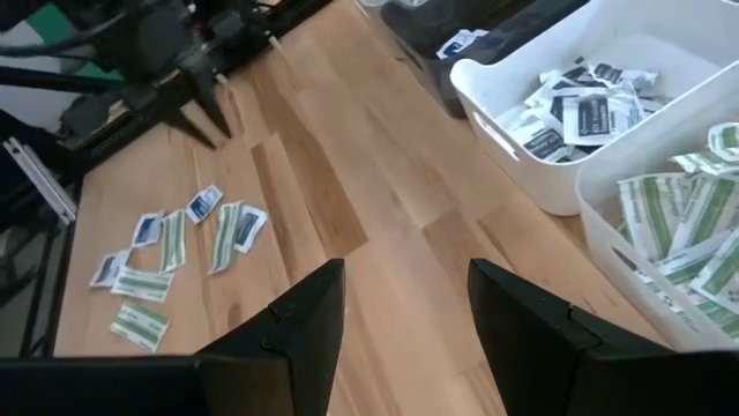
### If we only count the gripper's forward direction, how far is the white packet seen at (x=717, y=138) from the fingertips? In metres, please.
0.138 metres.

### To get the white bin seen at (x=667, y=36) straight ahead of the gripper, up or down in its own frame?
Up.

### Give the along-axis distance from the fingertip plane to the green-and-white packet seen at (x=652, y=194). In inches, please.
4.8 inches.

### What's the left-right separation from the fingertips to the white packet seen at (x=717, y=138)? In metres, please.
Right: 0.204 metres.

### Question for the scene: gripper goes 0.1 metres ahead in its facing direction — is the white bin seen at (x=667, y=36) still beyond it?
Yes.

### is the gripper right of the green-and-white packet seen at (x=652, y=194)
No.

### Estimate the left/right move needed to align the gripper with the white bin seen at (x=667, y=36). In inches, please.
Right: 9.4 inches.

